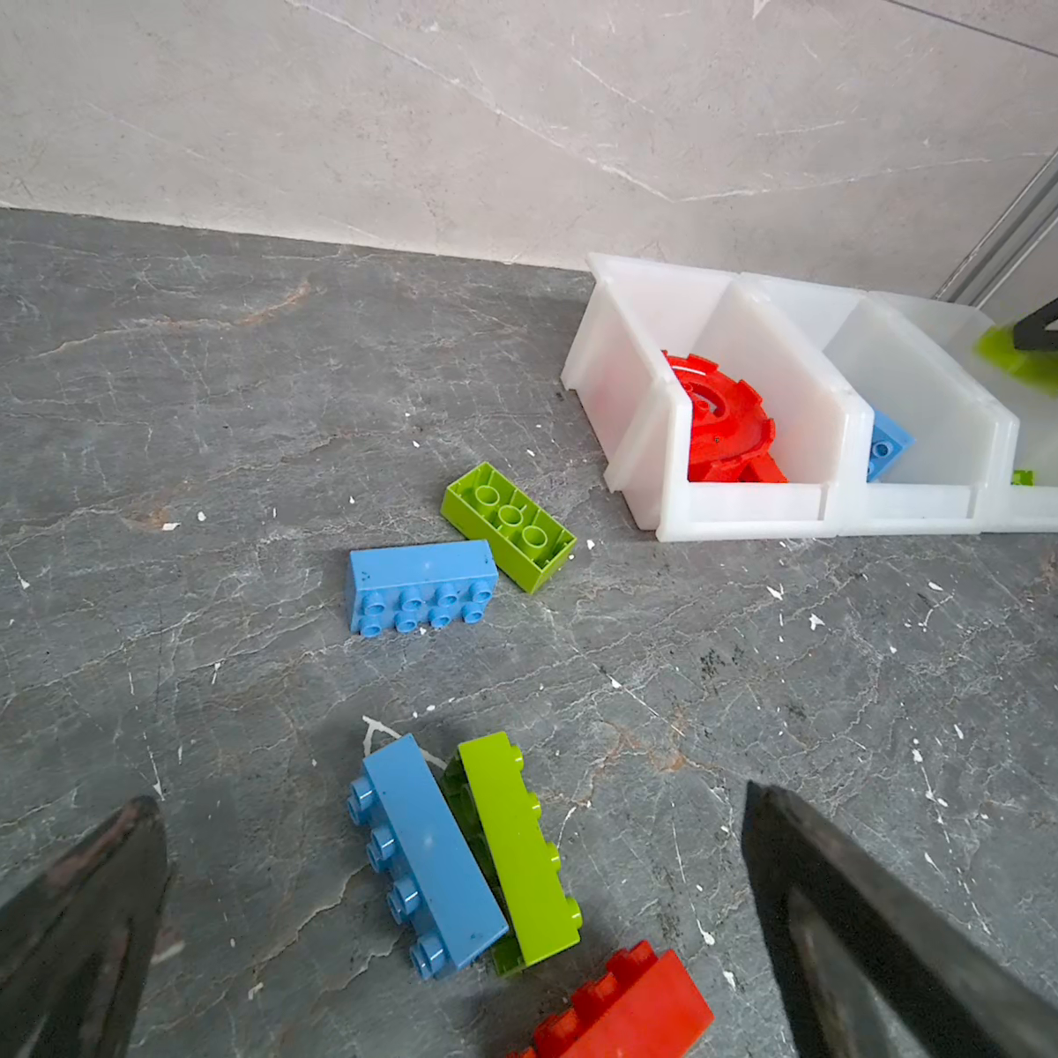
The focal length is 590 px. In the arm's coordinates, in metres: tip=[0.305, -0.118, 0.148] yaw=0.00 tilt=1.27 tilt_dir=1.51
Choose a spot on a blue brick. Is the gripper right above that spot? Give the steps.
Blue brick: at (437, 894)
Spot straight below the gripper: (373, 997)
Gap right in the picture ~ 0.015 m
Gap up in the picture ~ 0.020 m
Picture right, in the arm's axes = (cos(yaw), sin(yaw)) = (cos(0.00), sin(0.00)) = (1.000, 0.000)
Picture up, in the arm's axes = (-sin(yaw), cos(yaw)) = (0.000, 1.000)
Move = gap right * picture right + gap up * picture up = 0.015 * (1.000, 0.000) + 0.020 * (0.000, 1.000) = (0.015, 0.020) m
Target = tip + move = (0.305, -0.118) + (0.015, 0.020) = (0.320, -0.098) m
Distance to move = sqrt(0.015**2 + 0.020**2) = 0.025 m
Lined up (within 0.02 m)? 0.025 >= 0.02, so no
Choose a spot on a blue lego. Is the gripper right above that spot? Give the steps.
Blue lego: at (420, 585)
Spot straight below the gripper: (373, 997)
Gap right in the picture ~ 0.004 m
Gap up in the picture ~ 0.126 m
Picture right, in the arm's axes = (cos(yaw), sin(yaw)) = (cos(0.00), sin(0.00)) = (1.000, 0.000)
Picture up, in the arm's axes = (-sin(yaw), cos(yaw)) = (0.000, 1.000)
Move = gap right * picture right + gap up * picture up = 0.004 * (1.000, 0.000) + 0.126 * (0.000, 1.000) = (0.004, 0.126) m
Target = tip + move = (0.305, -0.118) + (0.004, 0.126) = (0.309, 0.008) m
Distance to move = sqrt(0.004**2 + 0.126**2) = 0.126 m
Lined up (within 0.02 m)? 0.126 >= 0.02, so no
